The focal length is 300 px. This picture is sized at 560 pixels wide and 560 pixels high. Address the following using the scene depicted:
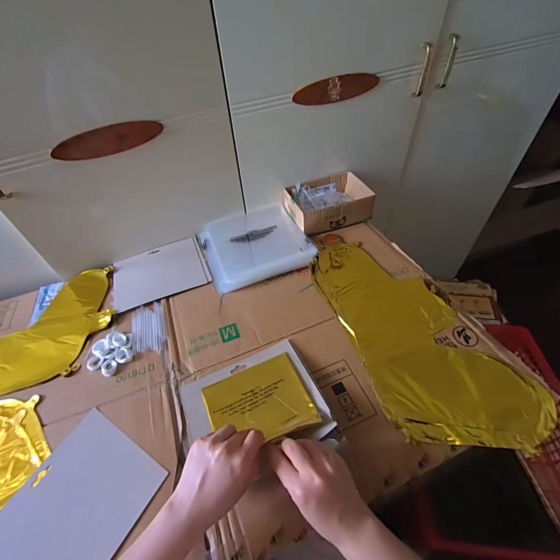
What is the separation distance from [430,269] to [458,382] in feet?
3.829

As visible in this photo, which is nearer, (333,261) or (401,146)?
(333,261)

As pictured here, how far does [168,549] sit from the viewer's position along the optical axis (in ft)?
1.010

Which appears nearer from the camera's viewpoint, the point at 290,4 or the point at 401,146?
the point at 290,4

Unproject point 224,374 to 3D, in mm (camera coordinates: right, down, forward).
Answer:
(-94, 154, 504)

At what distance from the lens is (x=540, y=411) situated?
46.1 centimetres

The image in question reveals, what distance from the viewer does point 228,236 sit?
704mm

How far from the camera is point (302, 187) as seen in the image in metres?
0.740

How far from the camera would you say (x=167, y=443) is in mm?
444

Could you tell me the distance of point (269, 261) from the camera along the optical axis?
649mm

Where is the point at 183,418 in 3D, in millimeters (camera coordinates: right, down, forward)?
(-149, 209, 464)

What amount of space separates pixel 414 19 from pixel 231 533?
2.985 feet

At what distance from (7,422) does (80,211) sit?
0.413 m

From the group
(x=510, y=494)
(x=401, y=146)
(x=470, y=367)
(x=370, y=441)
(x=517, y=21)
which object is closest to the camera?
(x=370, y=441)

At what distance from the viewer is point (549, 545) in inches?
23.62

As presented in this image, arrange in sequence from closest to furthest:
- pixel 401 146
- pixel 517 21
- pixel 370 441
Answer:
pixel 370 441, pixel 401 146, pixel 517 21

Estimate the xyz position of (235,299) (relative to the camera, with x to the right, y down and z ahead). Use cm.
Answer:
(-9.2, 3.8, 60.2)

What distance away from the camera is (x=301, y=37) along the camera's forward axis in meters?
0.618

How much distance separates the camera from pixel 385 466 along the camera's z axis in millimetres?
427

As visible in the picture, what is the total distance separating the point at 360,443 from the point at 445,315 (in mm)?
273

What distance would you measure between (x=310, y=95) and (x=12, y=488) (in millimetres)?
815

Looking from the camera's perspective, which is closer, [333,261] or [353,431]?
[353,431]

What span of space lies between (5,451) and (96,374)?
149 millimetres
